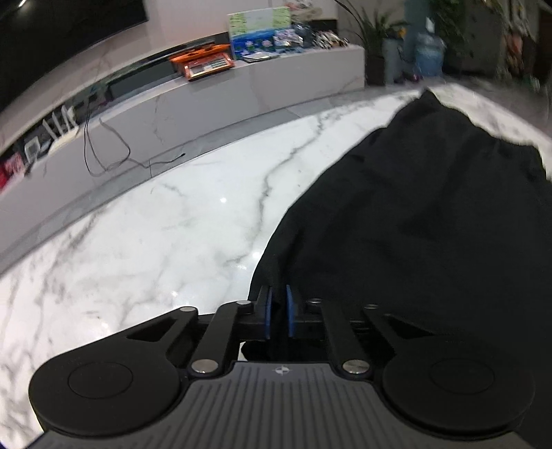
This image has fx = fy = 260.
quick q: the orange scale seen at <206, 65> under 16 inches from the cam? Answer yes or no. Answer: no
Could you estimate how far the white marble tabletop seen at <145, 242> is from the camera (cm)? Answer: 21 centimeters
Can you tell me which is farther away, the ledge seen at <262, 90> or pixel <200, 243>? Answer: the ledge seen at <262, 90>
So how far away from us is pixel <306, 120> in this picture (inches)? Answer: 13 inches
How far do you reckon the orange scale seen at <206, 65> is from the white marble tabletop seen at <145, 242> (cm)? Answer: 112 centimeters
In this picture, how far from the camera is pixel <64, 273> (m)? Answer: 0.20 meters
